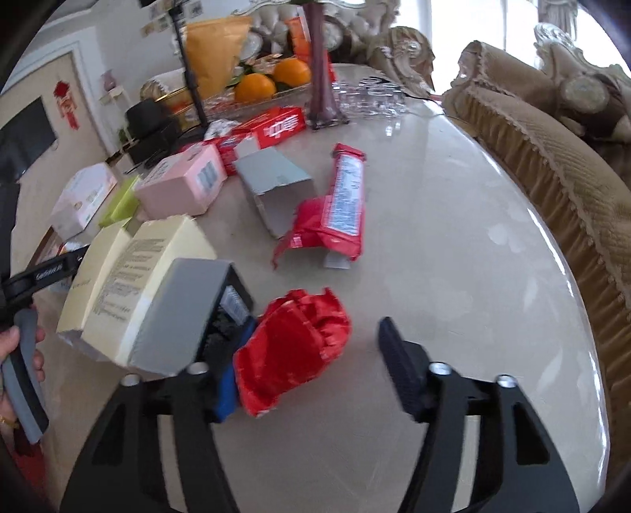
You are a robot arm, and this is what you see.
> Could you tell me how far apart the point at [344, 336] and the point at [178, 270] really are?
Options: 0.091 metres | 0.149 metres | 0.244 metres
0.091 metres
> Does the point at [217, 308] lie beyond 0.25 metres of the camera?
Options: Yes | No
No
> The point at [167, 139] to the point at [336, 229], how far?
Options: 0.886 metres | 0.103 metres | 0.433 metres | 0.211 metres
0.433 metres
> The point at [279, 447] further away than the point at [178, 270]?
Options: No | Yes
No
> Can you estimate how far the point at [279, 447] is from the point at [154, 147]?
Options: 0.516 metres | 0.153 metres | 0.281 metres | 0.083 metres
0.516 metres
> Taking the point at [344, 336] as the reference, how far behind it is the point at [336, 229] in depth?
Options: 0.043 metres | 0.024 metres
0.043 metres
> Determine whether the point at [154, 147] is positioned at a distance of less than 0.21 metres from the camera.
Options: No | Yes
No
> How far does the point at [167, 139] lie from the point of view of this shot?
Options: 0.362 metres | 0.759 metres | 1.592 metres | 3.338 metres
0.362 metres
